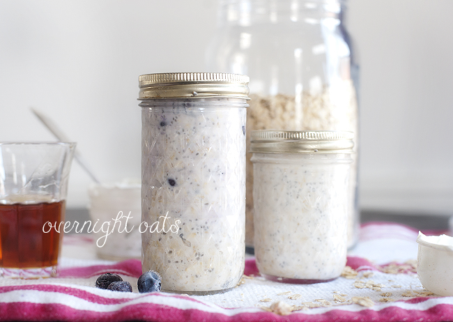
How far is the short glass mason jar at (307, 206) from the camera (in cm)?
65.5
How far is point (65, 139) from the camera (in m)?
0.753
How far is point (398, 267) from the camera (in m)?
0.707
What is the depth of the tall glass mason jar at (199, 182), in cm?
62.4
